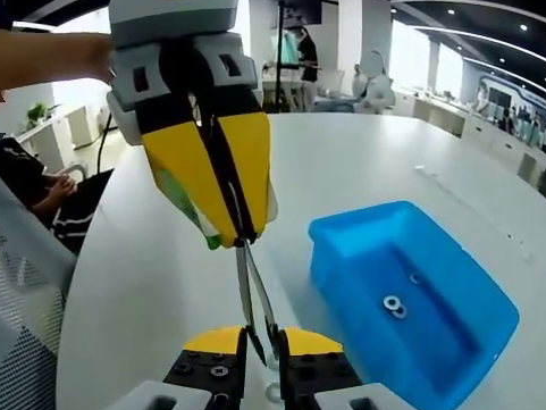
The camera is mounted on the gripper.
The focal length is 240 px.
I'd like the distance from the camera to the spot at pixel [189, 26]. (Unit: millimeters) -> 105 mm
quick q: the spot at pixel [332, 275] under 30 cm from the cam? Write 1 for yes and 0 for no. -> 1
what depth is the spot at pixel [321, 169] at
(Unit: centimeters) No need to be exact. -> 39 cm
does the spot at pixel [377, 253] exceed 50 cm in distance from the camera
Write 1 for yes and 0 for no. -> 0
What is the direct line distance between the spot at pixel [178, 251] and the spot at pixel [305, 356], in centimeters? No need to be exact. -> 18 cm
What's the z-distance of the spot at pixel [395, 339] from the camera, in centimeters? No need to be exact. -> 11 cm
